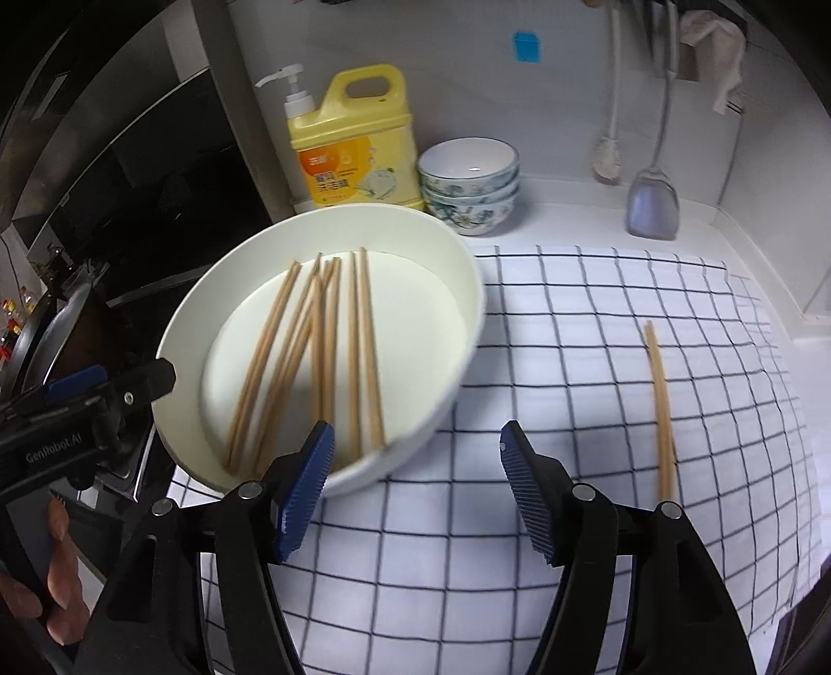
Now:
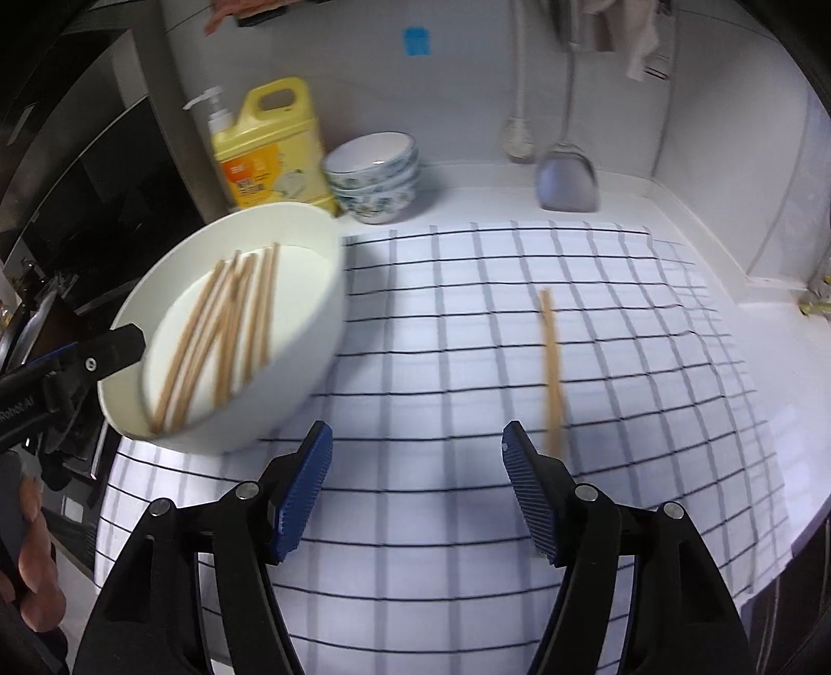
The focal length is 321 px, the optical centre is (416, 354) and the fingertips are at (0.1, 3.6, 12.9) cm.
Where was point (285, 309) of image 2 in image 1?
[387, 323]
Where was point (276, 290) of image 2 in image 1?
[372, 302]
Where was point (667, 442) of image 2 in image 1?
[745, 474]
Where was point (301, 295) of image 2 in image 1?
[406, 310]
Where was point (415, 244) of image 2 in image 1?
[521, 264]
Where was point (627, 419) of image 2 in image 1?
[716, 454]
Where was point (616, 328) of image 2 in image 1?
[707, 366]
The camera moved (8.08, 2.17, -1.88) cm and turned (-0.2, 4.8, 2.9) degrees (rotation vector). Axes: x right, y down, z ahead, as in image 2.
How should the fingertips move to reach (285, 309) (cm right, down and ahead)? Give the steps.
In image 1: (387, 323)
Lens distortion: too large to triangulate
Depth ≈ 28.9 cm
Right of the camera ≈ -12.7 cm
Down from the camera ≈ -4.3 cm
From the fingertips = (right, down, depth) - fingertips = (-12.7, -4.3, 28.9) - (0.1, 3.6, 12.9) = (-12.8, -7.9, 16.0) cm
Would closing now pinch that exact spot? no
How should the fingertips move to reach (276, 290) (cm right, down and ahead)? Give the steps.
In image 1: (372, 302)
Lens distortion: too large to triangulate
Depth ≈ 30.7 cm
Right of the camera ≈ -14.7 cm
Down from the camera ≈ -6.7 cm
From the fingertips = (right, down, depth) - fingertips = (-14.7, -6.7, 30.7) - (0.1, 3.6, 12.9) = (-14.8, -10.3, 17.8) cm
Would closing now pinch that exact spot? no
